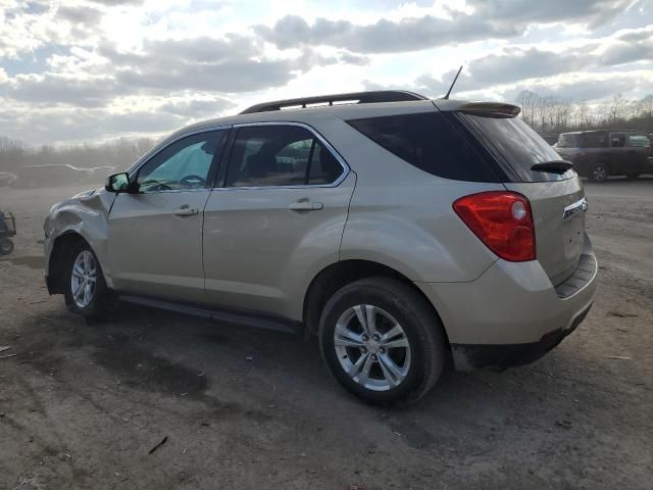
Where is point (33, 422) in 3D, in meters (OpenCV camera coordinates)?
(-1.79, 1.08, 3.29)

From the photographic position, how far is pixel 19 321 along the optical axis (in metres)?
5.32

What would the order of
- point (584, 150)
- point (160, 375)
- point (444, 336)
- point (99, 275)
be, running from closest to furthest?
point (444, 336) < point (160, 375) < point (99, 275) < point (584, 150)

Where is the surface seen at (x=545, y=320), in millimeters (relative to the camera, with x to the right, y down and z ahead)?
(1176, 403, 2893)

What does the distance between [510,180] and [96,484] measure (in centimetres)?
264

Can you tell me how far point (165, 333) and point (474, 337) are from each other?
303 cm

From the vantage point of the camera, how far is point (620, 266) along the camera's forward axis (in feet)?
21.2

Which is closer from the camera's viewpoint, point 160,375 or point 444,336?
point 444,336

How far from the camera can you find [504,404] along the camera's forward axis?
3332 mm

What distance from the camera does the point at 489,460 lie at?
2.75 meters

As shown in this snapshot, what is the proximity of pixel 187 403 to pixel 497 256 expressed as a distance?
2151 millimetres

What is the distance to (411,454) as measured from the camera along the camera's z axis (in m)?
2.83

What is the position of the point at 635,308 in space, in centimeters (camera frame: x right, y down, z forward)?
(285, 59, 498)

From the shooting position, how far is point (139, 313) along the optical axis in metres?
5.45

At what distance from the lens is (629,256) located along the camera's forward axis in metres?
6.95

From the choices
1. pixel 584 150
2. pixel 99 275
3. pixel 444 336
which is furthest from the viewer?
pixel 584 150

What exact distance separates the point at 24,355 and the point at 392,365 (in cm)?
311

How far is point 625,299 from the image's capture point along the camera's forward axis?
17.3 ft

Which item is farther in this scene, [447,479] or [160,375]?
[160,375]

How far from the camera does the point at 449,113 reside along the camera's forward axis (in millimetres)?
3162

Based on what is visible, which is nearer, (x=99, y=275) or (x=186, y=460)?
(x=186, y=460)

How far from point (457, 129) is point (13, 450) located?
3.06 m

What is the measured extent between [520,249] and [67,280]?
14.3 ft
